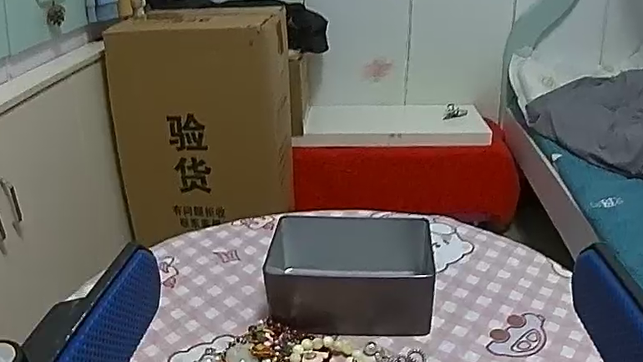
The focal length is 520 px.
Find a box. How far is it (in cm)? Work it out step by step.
Location: (350, 279)
Endpoints: (262, 273), (435, 278)
Size in the image = √((435 - 262)² + (278 - 273)²) = 173 px
True size ≈ 14.2 cm
Distance from the camera = focal length × true size / size in the image = 520 × 14.2 / 173 = 42.7 cm
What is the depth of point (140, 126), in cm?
126.8
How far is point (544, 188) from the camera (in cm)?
149.4
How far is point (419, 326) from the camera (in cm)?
42.0
